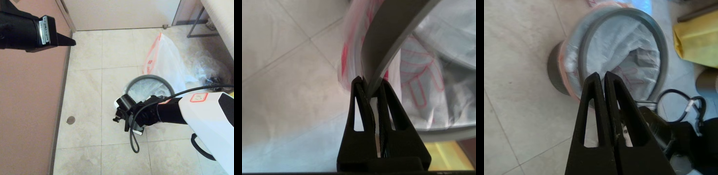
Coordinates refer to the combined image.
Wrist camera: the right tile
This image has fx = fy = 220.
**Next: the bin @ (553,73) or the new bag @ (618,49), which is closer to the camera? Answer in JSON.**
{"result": "new bag"}

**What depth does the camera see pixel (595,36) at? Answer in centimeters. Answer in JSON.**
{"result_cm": 51.9}

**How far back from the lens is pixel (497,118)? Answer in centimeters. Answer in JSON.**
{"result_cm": 66.2}

